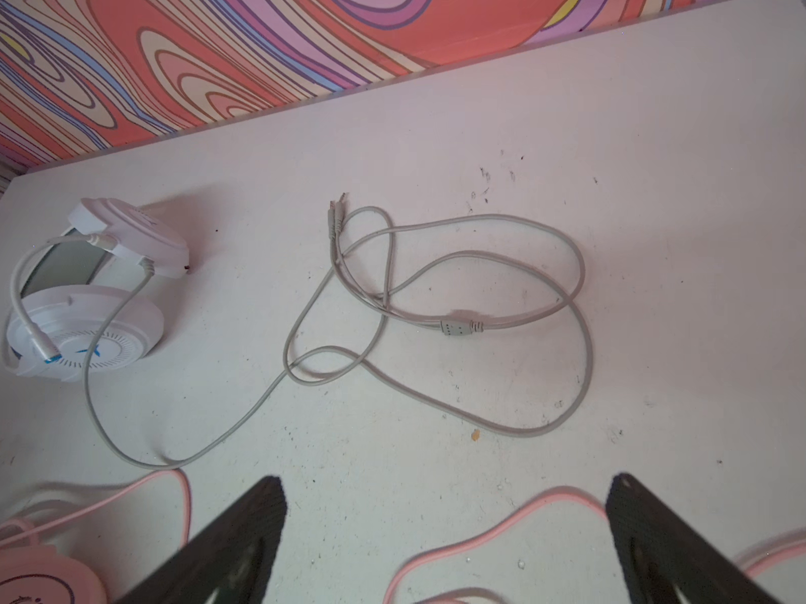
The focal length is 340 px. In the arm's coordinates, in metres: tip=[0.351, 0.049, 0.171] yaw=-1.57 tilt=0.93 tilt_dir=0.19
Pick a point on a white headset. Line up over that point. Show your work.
White headset: at (91, 323)
Going straight down, the gripper lands at: (500, 478)
Offset right in the picture ~ -0.330 m
Offset up in the picture ~ 0.114 m
Picture right, in the arm's axes = (cos(yaw), sin(yaw)) = (cos(-1.57), sin(-1.57)) = (0.001, -1.000)
Picture up, in the arm's axes = (-sin(yaw), cos(yaw)) = (1.000, 0.001)
Move = offset right * picture right + offset up * picture up = -0.330 * (0.001, -1.000) + 0.114 * (1.000, 0.001) = (0.114, 0.330) m
New position = tip + move = (0.351, 0.049) + (0.114, 0.330) = (0.465, 0.379) m
Length of the move = sqrt(0.114**2 + 0.330**2) = 0.349 m
Already lined up (within 0.02 m)? 0.349 >= 0.02, so no
